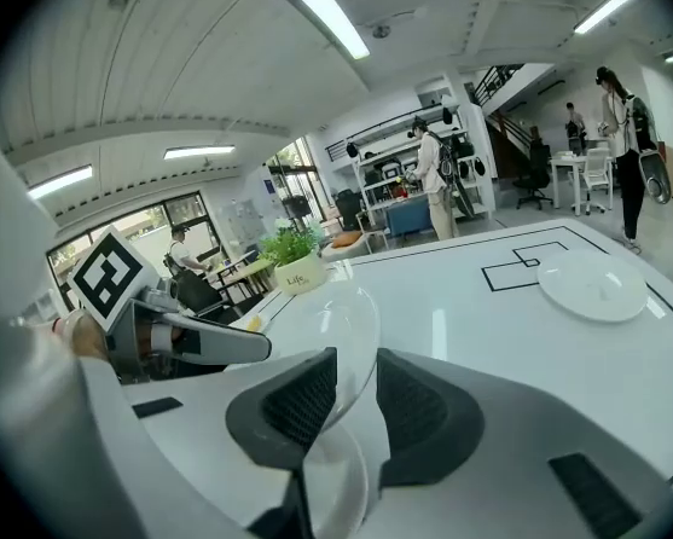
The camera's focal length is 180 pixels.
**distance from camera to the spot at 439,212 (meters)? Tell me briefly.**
It's about 1.77 m away.

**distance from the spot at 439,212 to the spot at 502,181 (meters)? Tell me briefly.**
Somewhere around 3.95 m.

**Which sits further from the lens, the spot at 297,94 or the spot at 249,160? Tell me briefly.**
That's the spot at 249,160.

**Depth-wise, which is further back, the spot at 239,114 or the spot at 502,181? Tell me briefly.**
My answer is the spot at 502,181.

